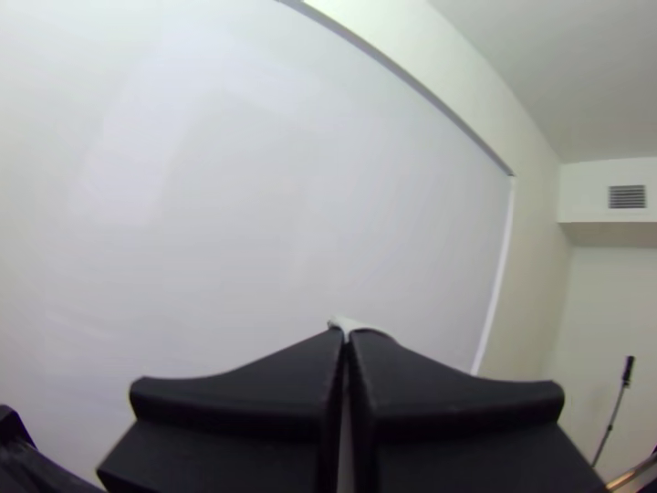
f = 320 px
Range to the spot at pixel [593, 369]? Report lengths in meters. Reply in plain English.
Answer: Seen from the camera, the spot at pixel [593, 369] lies at a depth of 1.30 m.
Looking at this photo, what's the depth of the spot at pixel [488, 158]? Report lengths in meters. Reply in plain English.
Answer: The spot at pixel [488, 158] has a depth from the camera of 0.97 m.
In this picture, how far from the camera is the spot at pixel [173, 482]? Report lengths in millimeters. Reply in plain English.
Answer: The spot at pixel [173, 482] is at a depth of 29 mm.
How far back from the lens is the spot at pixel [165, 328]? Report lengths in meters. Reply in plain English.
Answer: The distance between the lens and the spot at pixel [165, 328] is 0.49 m.
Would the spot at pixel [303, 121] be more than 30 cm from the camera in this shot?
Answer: Yes
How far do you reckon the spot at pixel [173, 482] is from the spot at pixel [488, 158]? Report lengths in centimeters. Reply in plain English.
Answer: As the crow flies, the spot at pixel [173, 482] to the spot at pixel [488, 158] is 116 cm.
